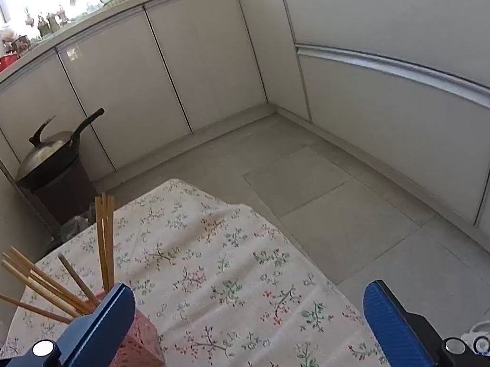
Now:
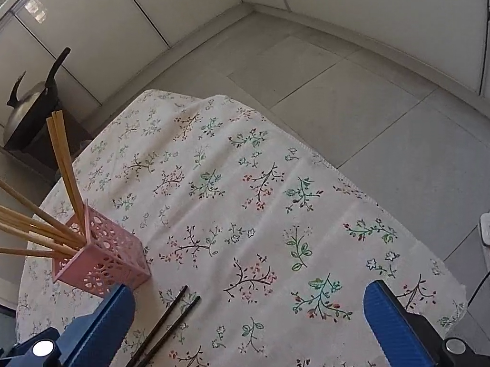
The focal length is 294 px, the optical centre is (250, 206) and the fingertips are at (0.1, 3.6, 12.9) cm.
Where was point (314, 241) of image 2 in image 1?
[321, 357]
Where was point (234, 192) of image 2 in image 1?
[254, 304]
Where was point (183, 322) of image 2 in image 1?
out of view
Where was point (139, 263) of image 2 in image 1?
[154, 348]
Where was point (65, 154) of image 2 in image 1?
[110, 234]
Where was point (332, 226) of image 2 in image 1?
[338, 347]
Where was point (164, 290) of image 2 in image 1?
out of view
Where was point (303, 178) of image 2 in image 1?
[317, 303]
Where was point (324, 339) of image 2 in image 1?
out of view
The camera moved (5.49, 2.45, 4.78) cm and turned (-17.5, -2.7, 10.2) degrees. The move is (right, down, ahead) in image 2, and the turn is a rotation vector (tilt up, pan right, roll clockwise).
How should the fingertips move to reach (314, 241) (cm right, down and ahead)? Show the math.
Same point in image 1: (321, 357)
Lens distortion: too large to triangulate
Depth ≈ 27.7 cm
Right of the camera ≈ 6.2 cm
Down from the camera ≈ 3.4 cm
Offset = (right, down, depth) - fingertips = (6.2, 3.4, 27.7) - (0.1, 3.6, 12.9) = (6.1, -0.2, 14.8) cm
Is that point where the fingertips would close? no
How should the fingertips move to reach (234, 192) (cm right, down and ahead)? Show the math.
Same point in image 1: (254, 304)
Lens distortion: small
With the camera's turn undone = (254, 304) rotated by (17.5, 2.7, -10.2) degrees = (276, 208)
Parallax in x = 276 - 234 = 42 px
Pixels from centre = 276 - 250 = 26 px
Depth = (focal length · move right - pixels from centre · move ahead) / parallax = (294 · 5.49 - 26 · 4.78) / 42 = (1614.06 - 124.28) / 42 = 1489.78 / 42 = 35.5 cm
Right of the camera = (x - centre x) · depth / focal length = (234 - 250) · 35.5 / 294 = -1.9 cm
Down from the camera = (y - centre y) · depth / focal length = (192 - 206) · 35.5 / 294 = -1.7 cm
Offset = (right, down, depth) - fingertips = (-1.9, -1.7, 35.5) - (0.1, 3.6, 12.9) = (-2.0, -5.3, 22.6) cm
Is that point where the fingertips would close? no
